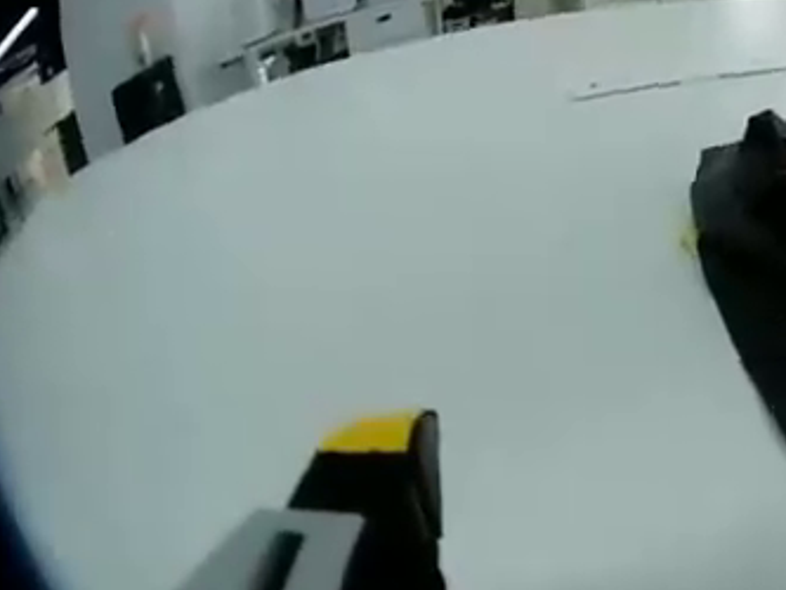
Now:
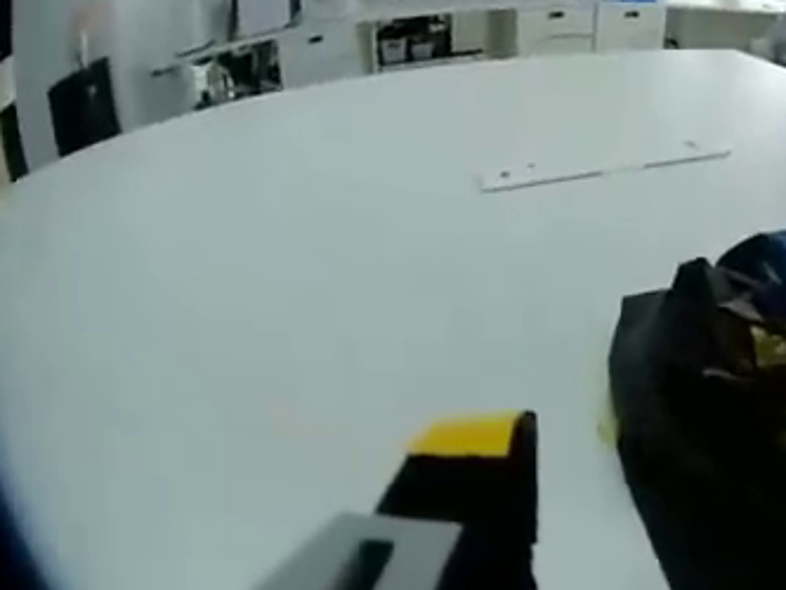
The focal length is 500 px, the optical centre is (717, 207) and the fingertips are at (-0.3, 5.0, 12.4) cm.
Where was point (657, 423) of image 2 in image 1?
[735, 226]
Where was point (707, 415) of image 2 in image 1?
[776, 214]
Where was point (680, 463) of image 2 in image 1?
[754, 253]
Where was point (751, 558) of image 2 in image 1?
out of view
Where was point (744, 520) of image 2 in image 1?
out of view
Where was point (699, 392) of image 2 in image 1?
[770, 197]
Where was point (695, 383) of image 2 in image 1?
[767, 189]
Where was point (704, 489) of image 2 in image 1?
[774, 270]
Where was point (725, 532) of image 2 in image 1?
out of view
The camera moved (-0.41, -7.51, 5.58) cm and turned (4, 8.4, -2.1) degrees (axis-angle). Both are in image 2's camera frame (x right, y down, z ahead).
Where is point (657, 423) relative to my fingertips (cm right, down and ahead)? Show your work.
Match in image 1: (735, 226)
Lens distortion: too large to triangulate
Depth by eye ~ 22.1 cm
Right of the camera ~ -2.9 cm
Down from the camera ~ 10.3 cm
Offset = (right, down, depth) - fingertips = (-2.9, 10.3, 22.1) - (-0.3, 5.0, 12.4) = (-2.6, 5.3, 9.7) cm
Between the fingers? no
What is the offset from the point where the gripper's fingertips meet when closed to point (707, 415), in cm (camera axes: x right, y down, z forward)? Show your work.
Match in image 1: (776, 214)
Lens distortion: too large to triangulate
Depth by eye ~ 21.7 cm
Right of the camera ~ -0.5 cm
Down from the camera ~ 9.6 cm
Offset = (right, down, depth) - fingertips = (-0.5, 9.6, 21.7) - (-0.3, 5.0, 12.4) = (-0.2, 4.6, 9.3) cm
Between the fingers? no
